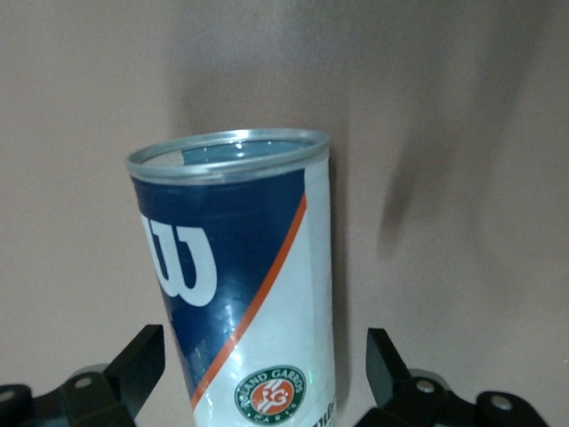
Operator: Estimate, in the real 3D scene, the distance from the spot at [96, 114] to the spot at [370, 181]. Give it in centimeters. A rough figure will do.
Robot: Around 14 centimeters.
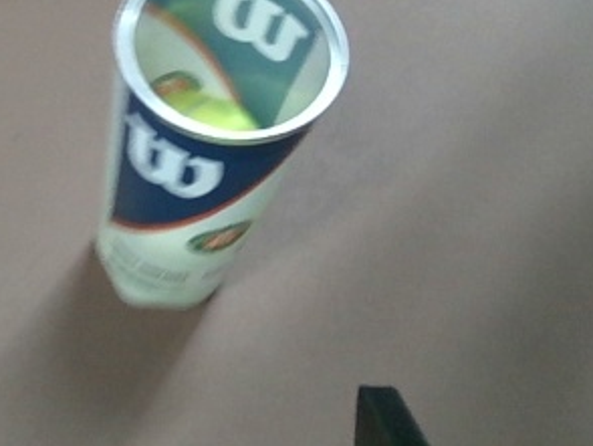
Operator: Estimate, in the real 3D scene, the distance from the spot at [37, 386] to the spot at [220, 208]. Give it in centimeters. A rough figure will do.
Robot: Around 17 centimeters.
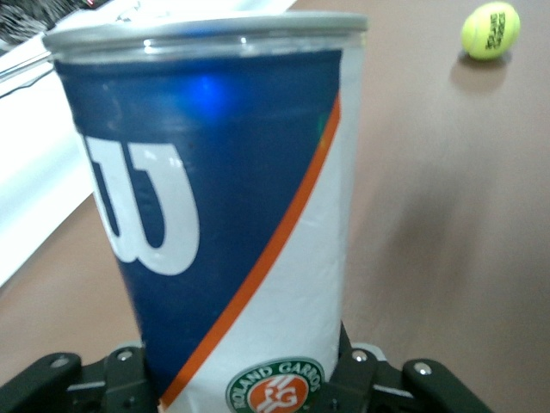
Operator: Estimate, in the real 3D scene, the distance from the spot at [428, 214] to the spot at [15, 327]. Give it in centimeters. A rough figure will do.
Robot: Around 45 centimeters.
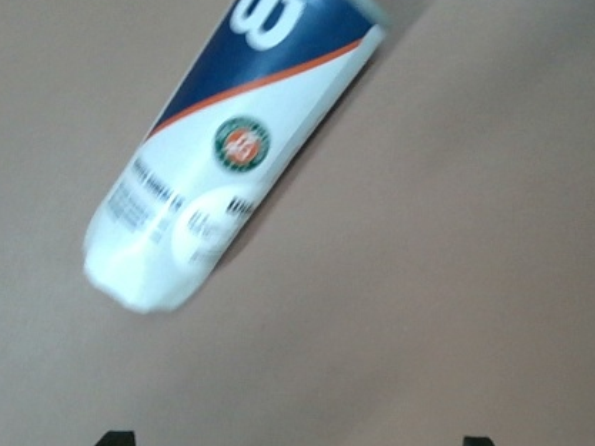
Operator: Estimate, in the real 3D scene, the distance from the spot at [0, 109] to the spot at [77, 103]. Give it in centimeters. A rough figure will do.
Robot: Around 5 centimeters.
